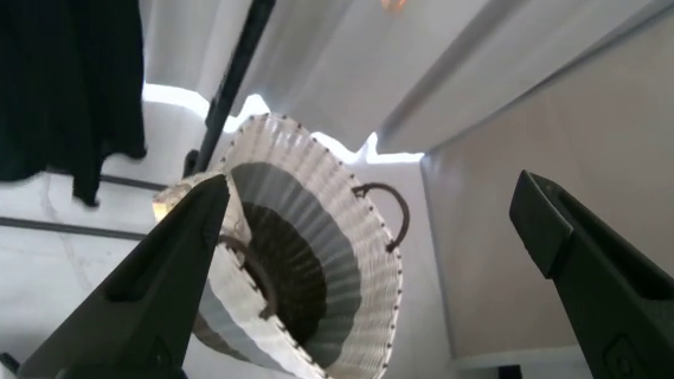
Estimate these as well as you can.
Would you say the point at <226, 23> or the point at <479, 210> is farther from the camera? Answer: I'd go with the point at <479, 210>.
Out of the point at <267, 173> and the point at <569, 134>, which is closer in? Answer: The point at <267, 173> is closest.
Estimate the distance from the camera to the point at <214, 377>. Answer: It's about 0.903 m away.
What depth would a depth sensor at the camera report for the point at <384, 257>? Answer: Around 0.771 m.
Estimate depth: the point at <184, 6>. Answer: 0.875 m, roughly.
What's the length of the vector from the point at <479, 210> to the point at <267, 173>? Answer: It comes to 0.785 m.
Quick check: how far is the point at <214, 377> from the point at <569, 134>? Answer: Around 1.168 m, point to point.
